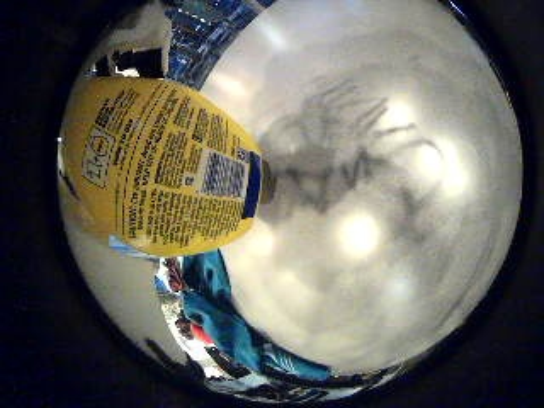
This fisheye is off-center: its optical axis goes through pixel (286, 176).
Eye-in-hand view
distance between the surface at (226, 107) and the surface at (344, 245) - 27.6 cm.
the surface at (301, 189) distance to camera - 11.4 cm.
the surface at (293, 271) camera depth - 10.9 cm.
